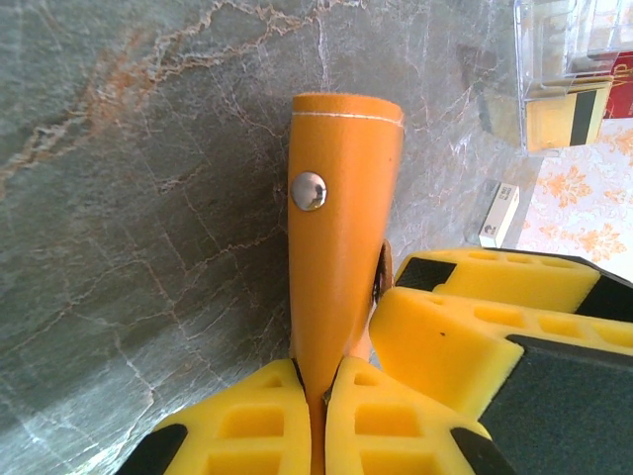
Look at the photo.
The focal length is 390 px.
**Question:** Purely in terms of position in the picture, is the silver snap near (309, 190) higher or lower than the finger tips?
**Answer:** higher

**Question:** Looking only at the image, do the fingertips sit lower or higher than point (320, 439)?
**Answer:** higher

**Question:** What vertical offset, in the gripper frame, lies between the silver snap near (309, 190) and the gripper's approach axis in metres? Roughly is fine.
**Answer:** 0.05 meters up

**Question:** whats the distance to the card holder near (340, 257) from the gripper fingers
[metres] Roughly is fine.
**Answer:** 0.04 meters

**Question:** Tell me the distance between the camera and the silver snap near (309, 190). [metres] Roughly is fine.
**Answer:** 0.07 meters

